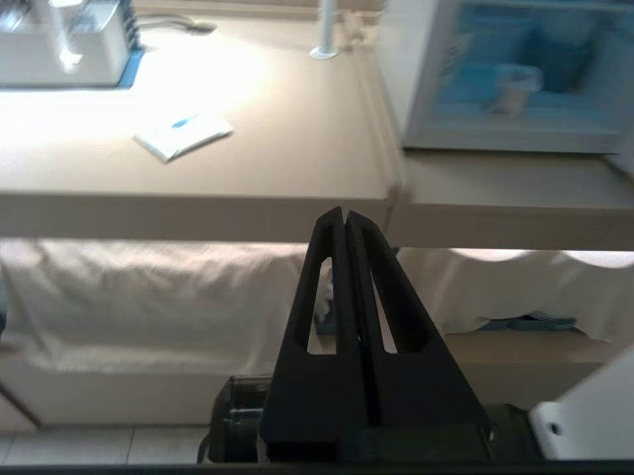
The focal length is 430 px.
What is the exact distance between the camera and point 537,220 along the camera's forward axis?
2.112 ft

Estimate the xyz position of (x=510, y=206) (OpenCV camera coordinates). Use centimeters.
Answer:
(27.6, -4.5, 62.2)

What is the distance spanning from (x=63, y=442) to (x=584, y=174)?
1388mm

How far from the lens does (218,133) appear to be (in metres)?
0.682

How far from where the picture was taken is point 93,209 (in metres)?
0.588

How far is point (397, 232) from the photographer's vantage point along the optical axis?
0.656 meters

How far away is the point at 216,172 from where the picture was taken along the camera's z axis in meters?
0.622

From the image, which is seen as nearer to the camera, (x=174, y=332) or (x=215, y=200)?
(x=215, y=200)

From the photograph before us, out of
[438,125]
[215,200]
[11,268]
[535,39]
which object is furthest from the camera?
[11,268]

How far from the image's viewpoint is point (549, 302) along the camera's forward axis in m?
0.971

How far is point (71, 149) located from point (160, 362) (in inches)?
19.91

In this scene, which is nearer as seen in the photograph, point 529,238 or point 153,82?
point 529,238

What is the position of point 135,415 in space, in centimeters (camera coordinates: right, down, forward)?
(-48.4, 47.7, 112.4)

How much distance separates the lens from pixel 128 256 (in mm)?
903

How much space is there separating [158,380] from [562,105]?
3.200ft

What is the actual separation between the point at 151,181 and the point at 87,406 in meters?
0.780

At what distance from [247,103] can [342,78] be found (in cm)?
21.3

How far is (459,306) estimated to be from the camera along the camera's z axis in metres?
0.958

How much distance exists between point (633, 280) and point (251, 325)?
2.740ft

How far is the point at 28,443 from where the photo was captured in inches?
45.19

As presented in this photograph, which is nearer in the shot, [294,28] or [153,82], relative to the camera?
[153,82]

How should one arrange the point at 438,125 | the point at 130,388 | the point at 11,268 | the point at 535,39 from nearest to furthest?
the point at 438,125 → the point at 535,39 → the point at 11,268 → the point at 130,388

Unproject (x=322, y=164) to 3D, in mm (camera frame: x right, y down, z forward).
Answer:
(8, -110, 652)
